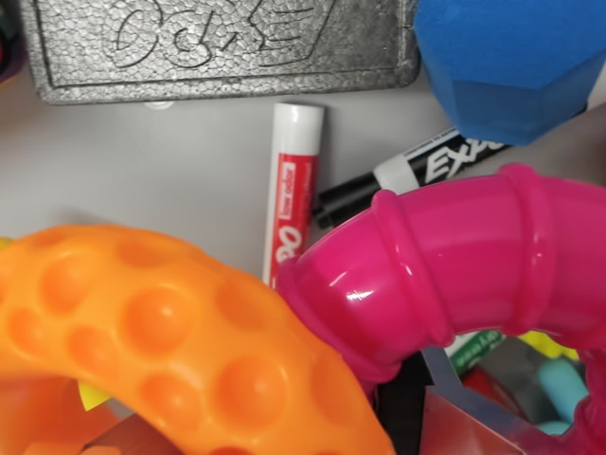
**Question:** I'd like the distance from the camera to the surface at <343, 115>. Use centimetres. No need to be exact. Answer in a sentence.
**Answer:** The surface at <343, 115> has a depth from the camera of 19 centimeters.

**Question:** The surface at <236, 16> to the surface at <141, 63>, how far? Use centimetres. No need to be exact. Answer in a sentence.
**Answer:** From the surface at <236, 16> to the surface at <141, 63> it is 4 centimeters.

**Question:** Out of the surface at <430, 132> and the surface at <292, 64>, which is closer in? Answer in a sentence.
**Answer:** Looking at the surface at <430, 132> and the surface at <292, 64>, the camera sits closer to the surface at <292, 64>.

